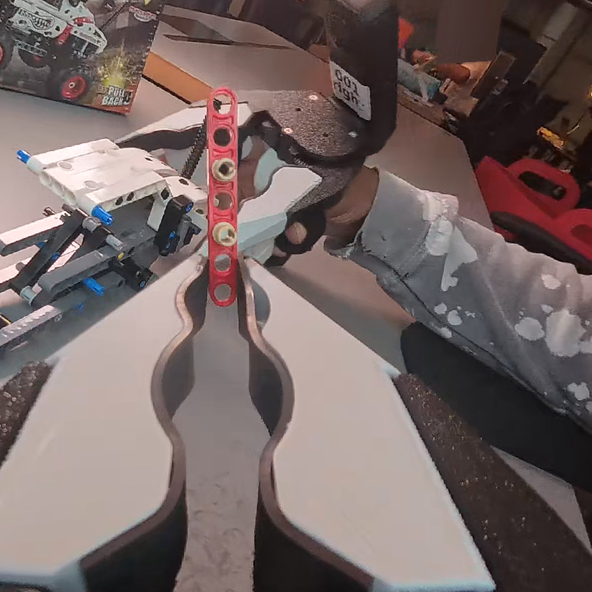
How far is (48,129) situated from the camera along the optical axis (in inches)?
18.09

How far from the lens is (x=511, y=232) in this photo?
0.997 meters

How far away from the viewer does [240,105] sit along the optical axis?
0.373 meters

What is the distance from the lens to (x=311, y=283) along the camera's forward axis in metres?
0.473

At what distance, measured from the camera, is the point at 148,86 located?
0.722 m

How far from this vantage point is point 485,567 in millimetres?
68

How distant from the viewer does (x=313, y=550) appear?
0.067 metres

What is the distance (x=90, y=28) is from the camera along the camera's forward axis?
19.44 inches

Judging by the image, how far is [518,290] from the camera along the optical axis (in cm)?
43.4
